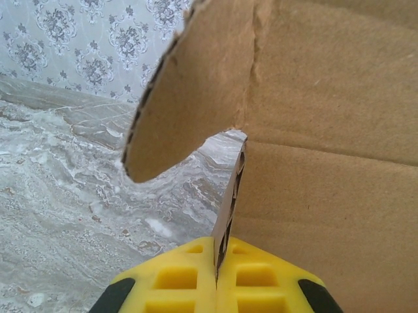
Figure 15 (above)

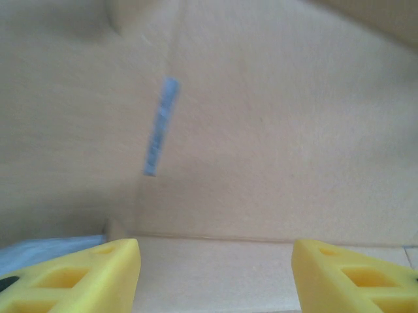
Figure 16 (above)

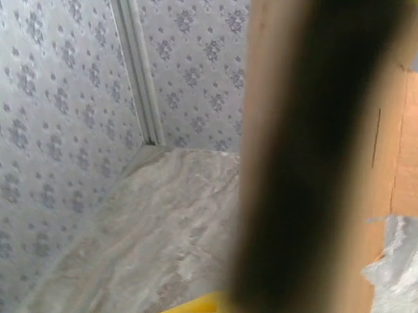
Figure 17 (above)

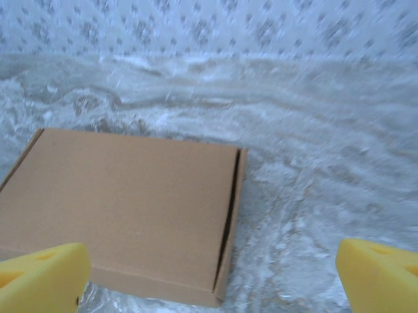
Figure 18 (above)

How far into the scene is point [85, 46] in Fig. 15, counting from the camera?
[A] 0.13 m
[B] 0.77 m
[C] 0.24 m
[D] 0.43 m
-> [D]
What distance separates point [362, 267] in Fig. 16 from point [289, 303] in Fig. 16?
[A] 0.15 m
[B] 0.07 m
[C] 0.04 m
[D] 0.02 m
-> [A]
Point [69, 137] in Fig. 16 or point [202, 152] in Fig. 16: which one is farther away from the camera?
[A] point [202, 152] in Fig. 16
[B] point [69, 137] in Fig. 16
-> [A]
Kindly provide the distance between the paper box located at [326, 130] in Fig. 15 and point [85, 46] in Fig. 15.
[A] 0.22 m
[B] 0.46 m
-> [B]
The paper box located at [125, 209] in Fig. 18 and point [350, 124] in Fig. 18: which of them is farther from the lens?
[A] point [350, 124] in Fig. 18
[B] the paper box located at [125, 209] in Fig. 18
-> [A]
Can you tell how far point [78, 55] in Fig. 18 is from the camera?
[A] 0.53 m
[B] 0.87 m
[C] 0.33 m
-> [A]
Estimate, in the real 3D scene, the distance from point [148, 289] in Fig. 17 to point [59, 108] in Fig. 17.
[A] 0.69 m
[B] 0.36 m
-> [B]
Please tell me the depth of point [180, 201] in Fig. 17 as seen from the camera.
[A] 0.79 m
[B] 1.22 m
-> [A]
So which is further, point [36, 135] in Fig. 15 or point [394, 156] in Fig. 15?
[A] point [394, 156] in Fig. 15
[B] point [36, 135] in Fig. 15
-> [B]
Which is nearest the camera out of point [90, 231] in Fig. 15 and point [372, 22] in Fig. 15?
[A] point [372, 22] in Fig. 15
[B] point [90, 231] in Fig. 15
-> [A]
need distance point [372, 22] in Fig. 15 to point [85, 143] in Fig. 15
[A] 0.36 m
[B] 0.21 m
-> [A]
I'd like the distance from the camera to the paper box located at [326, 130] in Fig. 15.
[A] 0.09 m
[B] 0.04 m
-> [A]
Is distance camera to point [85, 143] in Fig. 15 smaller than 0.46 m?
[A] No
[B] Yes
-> [B]
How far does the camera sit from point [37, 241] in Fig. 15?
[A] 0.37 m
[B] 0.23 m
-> [B]
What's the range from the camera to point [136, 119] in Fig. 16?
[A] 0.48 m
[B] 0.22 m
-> [B]
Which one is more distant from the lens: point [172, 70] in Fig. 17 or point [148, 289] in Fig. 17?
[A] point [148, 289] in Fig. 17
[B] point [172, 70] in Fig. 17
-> [B]
